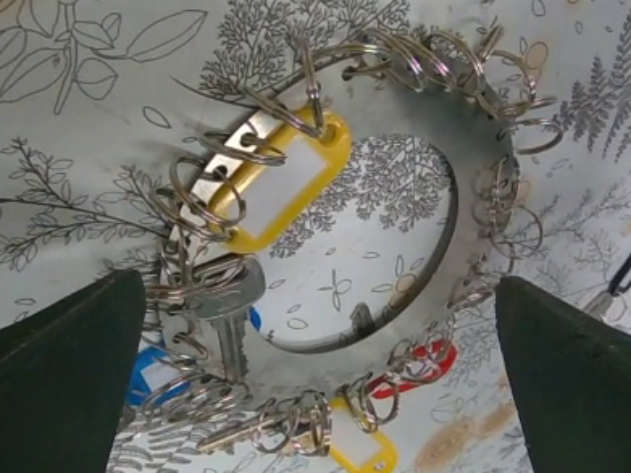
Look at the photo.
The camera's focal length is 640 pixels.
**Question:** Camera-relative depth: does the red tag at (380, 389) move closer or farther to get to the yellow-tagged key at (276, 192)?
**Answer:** closer

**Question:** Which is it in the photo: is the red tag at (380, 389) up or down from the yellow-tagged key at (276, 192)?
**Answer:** down

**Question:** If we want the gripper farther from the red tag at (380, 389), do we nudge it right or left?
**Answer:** left

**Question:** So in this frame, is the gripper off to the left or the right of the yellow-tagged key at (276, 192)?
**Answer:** right

